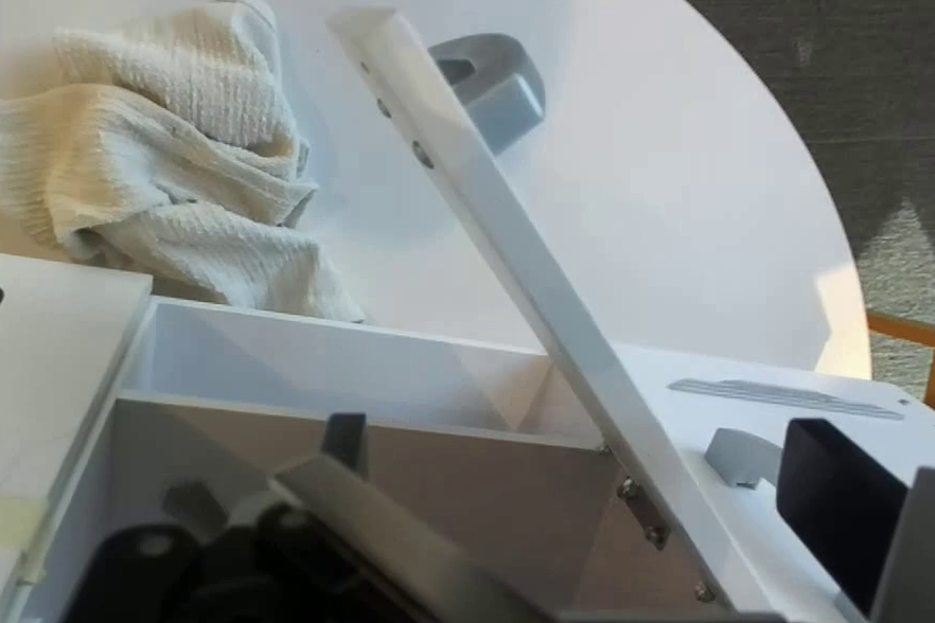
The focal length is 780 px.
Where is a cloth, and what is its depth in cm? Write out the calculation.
Position in the image: (142, 163)
Endpoints: (25, 231), (308, 147)
Apparent size = sqrt((308 - 25)^2 + (231 - 147)^2) = 295 px
Actual size: about 16.7 cm
Depth = focal length * actual size / apparent size = 780 * 16.7 / 295 = 44.2 cm
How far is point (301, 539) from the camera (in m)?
0.106
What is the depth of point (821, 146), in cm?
131.8
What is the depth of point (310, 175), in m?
0.482
